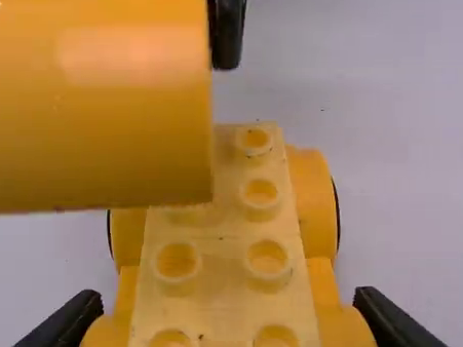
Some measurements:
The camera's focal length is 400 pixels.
Is the tool tip left of the held yellow block near (70, 99)? Answer yes or no.
=> no
Depth estimate for the held yellow block near (70, 99), please. Answer in a sentence.
=> The z-distance from the camera to the held yellow block near (70, 99) is 0.043 metres.
How far do you have to raise or lower the gripper, in its own frame, to point straight at the held yellow block near (70, 99)? Answer in a sentence.
=> In the eye-in-hand camera, the up/down gap between the gripper's aim and the held yellow block near (70, 99) is 0.060 metres up.
